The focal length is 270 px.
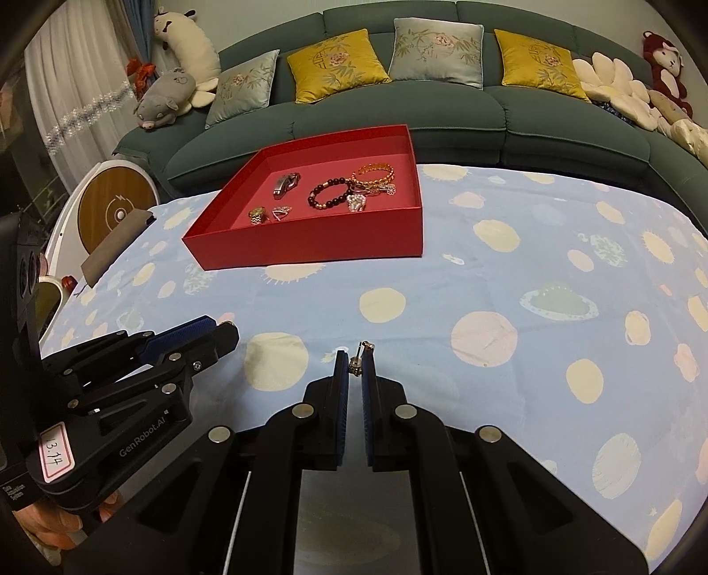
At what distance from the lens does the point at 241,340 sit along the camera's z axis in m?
0.21

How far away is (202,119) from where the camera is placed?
3.666 feet

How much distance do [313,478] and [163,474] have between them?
4.32 inches

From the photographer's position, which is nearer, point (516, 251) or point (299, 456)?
point (299, 456)

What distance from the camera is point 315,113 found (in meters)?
0.80

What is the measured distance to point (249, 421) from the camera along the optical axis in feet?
0.52

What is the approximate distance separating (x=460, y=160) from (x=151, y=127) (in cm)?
137.8

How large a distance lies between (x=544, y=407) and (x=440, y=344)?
0.278 ft

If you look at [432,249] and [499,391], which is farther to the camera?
[432,249]

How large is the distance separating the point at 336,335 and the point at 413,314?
58 mm

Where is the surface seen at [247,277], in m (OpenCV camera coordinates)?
(-0.106, -0.009, 0.256)

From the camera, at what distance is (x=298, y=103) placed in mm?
971

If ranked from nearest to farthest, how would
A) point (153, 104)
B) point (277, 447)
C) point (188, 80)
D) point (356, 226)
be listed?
point (277, 447)
point (356, 226)
point (153, 104)
point (188, 80)

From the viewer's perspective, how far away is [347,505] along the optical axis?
116 millimetres

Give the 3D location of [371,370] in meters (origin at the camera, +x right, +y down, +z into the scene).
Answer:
(0.007, 0.032, 0.102)

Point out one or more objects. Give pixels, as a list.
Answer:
- small earring [354, 365]

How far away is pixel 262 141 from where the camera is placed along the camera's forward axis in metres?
0.84

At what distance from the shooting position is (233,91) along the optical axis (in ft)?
3.29
